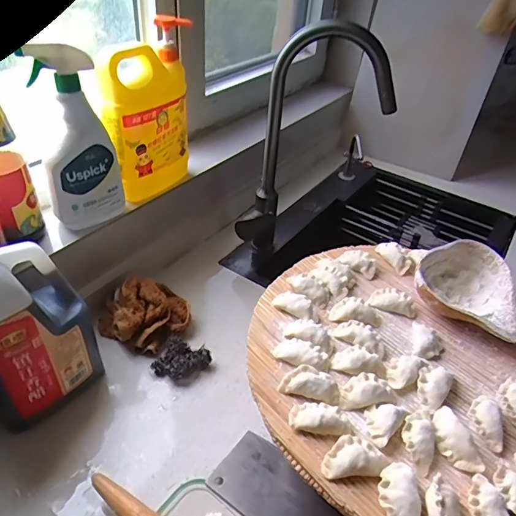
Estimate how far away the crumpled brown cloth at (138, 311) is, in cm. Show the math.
Endpoints: (110, 298), (183, 331)
Actual span ≈ 12.5 cm
Span in the image = √((183 − 110)² + (331 − 298)²) = 80 px
Focal length ≈ 430 px
Distance from the camera = focal length × actual span ÷ span in the image = 430 × 12.5 ÷ 80 = 67.2 cm
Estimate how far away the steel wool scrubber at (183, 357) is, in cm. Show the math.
Endpoints: (150, 368), (212, 359)
Actual span ≈ 9.1 cm
Span in the image = √((212 − 150)² + (368 − 359)²) = 63 px
Distance from the camera = focal length × actual span ÷ span in the image = 430 × 9.1 ÷ 63 = 62.1 cm
